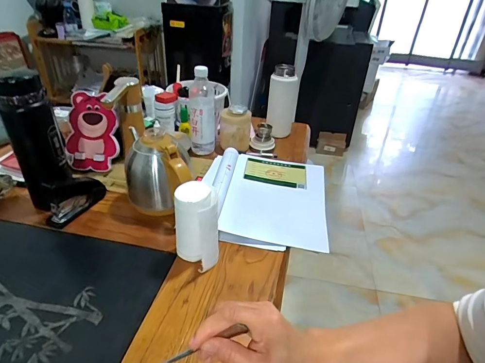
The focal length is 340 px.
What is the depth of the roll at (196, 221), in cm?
55.6
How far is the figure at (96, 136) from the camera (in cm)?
78.1
